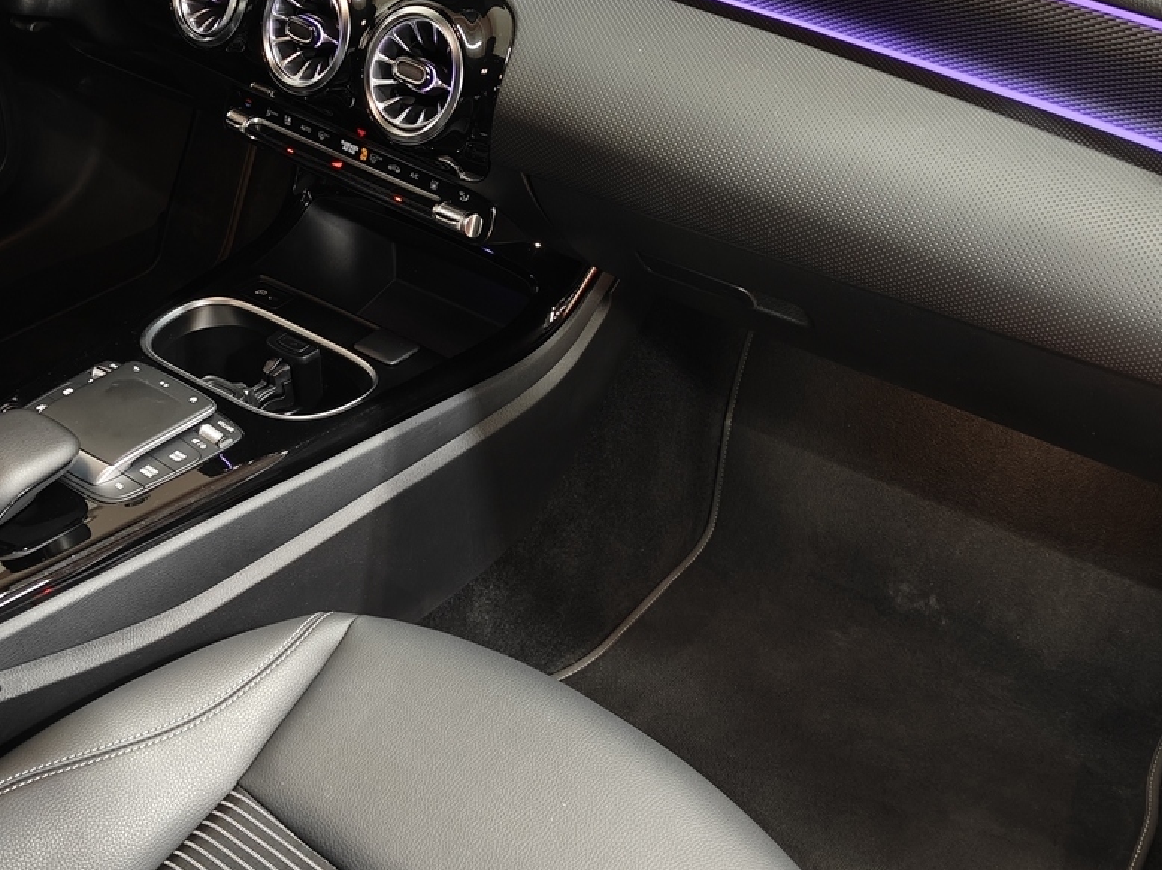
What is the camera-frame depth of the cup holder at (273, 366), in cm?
110.5
